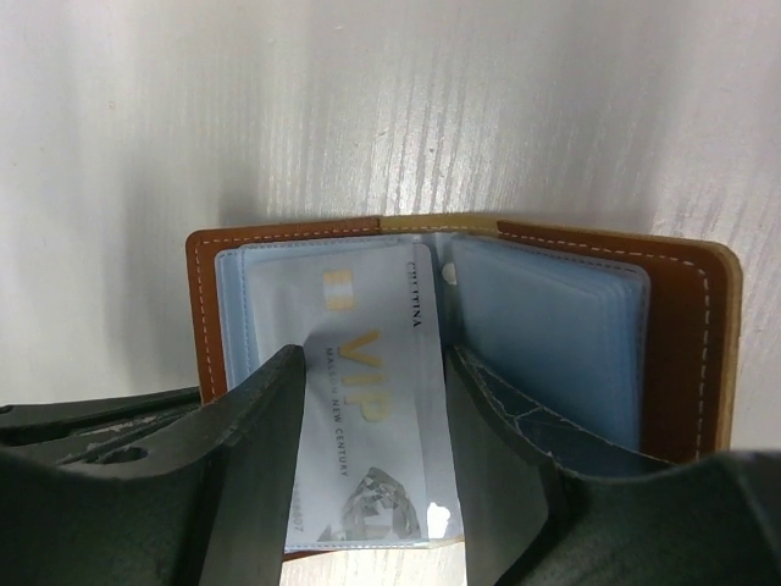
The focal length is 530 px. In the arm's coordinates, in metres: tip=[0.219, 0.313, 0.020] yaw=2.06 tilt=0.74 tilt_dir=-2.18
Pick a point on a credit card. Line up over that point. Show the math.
Credit card: pixel (374, 427)
Spot straight below the gripper: (372, 354)
Offset right in the image ≈ 0.002 m
Offset up in the image ≈ -0.022 m
Image right, in the arm's axes = (cos(yaw), sin(yaw)) = (cos(2.06), sin(2.06)) = (-0.470, 0.883)
Image up, in the arm's axes = (-sin(yaw), cos(yaw)) = (-0.883, -0.470)
Move = offset right * image right + offset up * image up = 0.002 * (-0.470, 0.883) + (-0.022) * (-0.883, -0.470) = (0.018, 0.012) m
Goal = tip + move = (0.219, 0.313) + (0.018, 0.012) = (0.237, 0.325) m
Distance to move = sqrt(0.018^2 + 0.012^2) = 0.022 m
Lined up to begin with (within 0.02 m)? 0.022 >= 0.02, so no
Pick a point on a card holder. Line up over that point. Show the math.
Card holder: pixel (674, 331)
Spot straight below the gripper: (372, 354)
Offset right in the image ≈ 0.072 m
Offset up in the image ≈ 0.020 m
Image right, in the arm's axes = (cos(yaw), sin(yaw)) = (cos(2.06), sin(2.06)) = (-0.470, 0.883)
Image up, in the arm's axes = (-sin(yaw), cos(yaw)) = (-0.883, -0.470)
Move = offset right * image right + offset up * image up = 0.072 * (-0.470, 0.883) + 0.020 * (-0.883, -0.470) = (-0.051, 0.054) m
Goal = tip + move = (0.219, 0.313) + (-0.051, 0.054) = (0.168, 0.367) m
Distance to move = sqrt((-0.051)^2 + 0.054^2) = 0.074 m
Lined up to begin with (within 0.02 m)? 0.074 >= 0.02, so no
